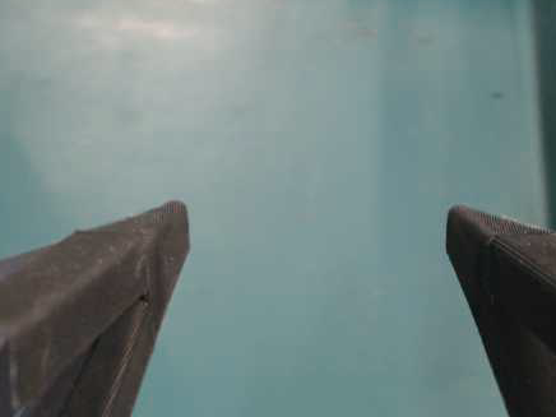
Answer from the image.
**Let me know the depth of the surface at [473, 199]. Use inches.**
approx. 13.1 inches

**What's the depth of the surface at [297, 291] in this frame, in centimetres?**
approx. 30.4 centimetres

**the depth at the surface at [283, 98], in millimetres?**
approx. 361 millimetres

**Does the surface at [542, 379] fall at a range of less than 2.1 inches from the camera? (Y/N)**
N

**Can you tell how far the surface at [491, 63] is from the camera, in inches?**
approx. 15.0 inches

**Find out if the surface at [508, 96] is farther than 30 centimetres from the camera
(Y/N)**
Y

